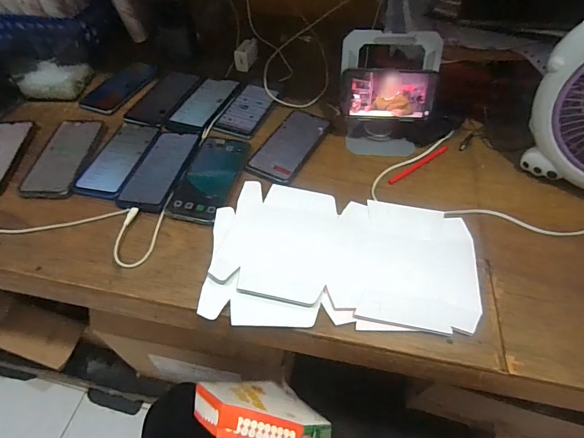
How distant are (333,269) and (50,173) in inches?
17.98

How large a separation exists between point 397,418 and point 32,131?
0.984m

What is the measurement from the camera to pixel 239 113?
66.6cm

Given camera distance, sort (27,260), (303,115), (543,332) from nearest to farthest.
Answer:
(543,332) → (27,260) → (303,115)

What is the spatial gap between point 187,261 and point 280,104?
0.354 m

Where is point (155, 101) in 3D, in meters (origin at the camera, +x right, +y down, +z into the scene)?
(-0.255, -0.219, 0.693)

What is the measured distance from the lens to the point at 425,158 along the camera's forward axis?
0.605m

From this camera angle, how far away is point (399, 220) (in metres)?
0.506

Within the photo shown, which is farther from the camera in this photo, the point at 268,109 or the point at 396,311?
the point at 268,109

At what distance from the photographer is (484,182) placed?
0.567m

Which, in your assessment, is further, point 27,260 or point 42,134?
point 42,134

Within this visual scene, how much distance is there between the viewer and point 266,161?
1.935 ft

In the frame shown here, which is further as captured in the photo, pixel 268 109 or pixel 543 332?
pixel 268 109

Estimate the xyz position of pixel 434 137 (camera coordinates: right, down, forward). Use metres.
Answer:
(0.242, -0.139, 0.630)

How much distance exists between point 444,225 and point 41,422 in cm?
122.6

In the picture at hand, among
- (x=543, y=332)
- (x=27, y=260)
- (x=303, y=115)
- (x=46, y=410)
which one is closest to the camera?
(x=543, y=332)

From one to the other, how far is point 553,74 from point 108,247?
64.2cm

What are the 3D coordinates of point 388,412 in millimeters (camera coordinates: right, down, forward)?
(236, 473, 908)

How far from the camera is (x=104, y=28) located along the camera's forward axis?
2.611 ft

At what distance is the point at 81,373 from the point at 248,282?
2.842ft

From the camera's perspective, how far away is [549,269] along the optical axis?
18.43 inches

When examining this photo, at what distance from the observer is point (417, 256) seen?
0.473m

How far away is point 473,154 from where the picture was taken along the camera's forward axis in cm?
60.7
